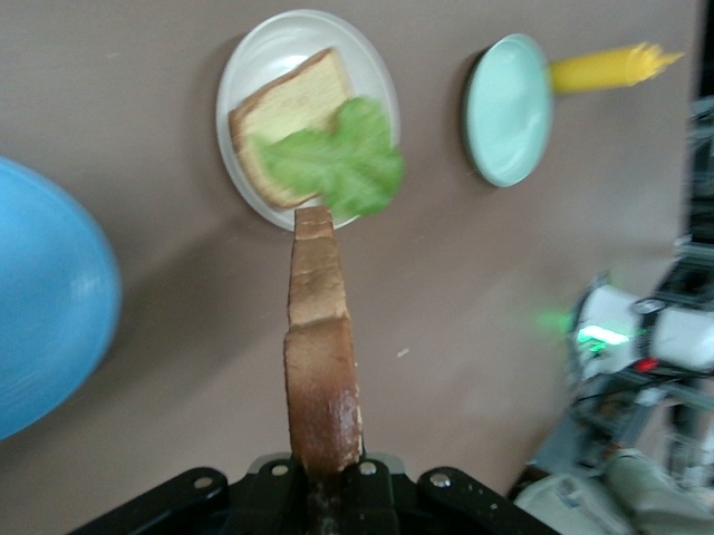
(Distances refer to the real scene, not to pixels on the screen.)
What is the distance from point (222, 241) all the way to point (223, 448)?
214 mm

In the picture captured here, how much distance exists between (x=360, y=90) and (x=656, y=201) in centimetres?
111.7

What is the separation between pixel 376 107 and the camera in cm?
44.1

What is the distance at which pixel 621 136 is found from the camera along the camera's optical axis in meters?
0.96

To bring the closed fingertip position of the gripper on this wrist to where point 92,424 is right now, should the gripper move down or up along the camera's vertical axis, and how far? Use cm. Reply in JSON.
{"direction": "down", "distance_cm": 6.4}

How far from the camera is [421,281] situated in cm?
59.6

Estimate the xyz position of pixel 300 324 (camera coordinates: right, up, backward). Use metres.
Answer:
(-0.019, -0.017, -0.138)

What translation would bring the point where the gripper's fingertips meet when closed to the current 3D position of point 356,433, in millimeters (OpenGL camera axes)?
(9, 15, 37)

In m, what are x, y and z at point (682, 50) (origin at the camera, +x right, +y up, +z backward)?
(0.824, 0.569, -1.102)

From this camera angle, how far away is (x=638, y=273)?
48.06 inches

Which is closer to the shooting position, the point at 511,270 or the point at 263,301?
the point at 263,301

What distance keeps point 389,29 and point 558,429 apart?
0.96 meters

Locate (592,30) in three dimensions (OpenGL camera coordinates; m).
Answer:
(0.422, 0.439, -0.778)

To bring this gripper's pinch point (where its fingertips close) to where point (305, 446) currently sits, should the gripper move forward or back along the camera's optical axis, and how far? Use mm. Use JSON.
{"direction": "back", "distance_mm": 41}

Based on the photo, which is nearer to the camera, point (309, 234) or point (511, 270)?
point (309, 234)

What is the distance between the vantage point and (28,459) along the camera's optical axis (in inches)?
12.99

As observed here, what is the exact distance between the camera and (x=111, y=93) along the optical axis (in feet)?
1.06

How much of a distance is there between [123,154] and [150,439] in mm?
250

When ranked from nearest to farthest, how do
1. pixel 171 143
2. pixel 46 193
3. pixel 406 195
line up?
pixel 46 193
pixel 171 143
pixel 406 195

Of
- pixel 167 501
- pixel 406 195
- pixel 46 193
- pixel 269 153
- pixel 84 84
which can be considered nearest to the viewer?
pixel 167 501

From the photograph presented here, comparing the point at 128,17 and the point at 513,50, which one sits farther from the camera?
the point at 513,50

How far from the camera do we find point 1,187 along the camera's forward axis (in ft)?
0.91

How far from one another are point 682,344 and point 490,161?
58.0 centimetres

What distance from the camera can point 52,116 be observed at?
30.2 centimetres

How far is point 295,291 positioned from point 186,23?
307 mm

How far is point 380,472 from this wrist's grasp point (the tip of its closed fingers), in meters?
0.05

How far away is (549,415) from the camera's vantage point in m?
0.98
